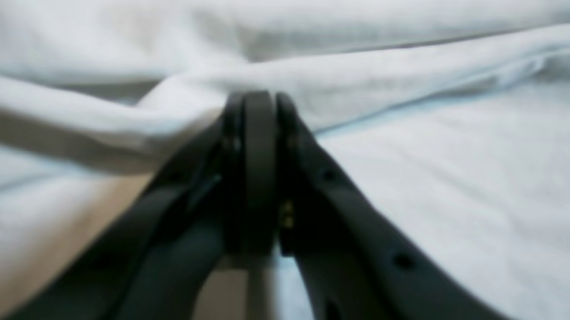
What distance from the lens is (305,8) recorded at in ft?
0.458

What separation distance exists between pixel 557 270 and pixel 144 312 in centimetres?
12.5

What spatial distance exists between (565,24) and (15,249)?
0.207 m

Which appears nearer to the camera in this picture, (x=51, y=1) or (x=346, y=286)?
(x=346, y=286)

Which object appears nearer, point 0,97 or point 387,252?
point 387,252

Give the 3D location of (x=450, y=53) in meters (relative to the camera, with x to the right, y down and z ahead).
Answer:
(0.056, -0.037, 0.134)

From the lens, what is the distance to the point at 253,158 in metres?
0.100

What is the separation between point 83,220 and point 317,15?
110mm

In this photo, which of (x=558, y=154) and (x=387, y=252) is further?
(x=558, y=154)

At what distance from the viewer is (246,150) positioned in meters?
0.101

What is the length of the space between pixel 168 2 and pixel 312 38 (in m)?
0.058

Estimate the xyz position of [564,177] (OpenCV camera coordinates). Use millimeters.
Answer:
(91, 5, 132)

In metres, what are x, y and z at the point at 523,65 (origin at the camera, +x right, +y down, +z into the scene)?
(0.083, -0.033, 0.138)

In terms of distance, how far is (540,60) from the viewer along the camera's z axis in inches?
5.41

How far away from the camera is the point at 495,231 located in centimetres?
13.1

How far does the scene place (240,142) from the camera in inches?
4.04

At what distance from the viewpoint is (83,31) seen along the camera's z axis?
142 mm

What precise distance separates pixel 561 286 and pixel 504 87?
0.066 meters

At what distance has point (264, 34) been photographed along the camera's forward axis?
138 mm

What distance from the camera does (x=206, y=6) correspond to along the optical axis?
0.136m

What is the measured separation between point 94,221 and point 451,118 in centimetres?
12.6
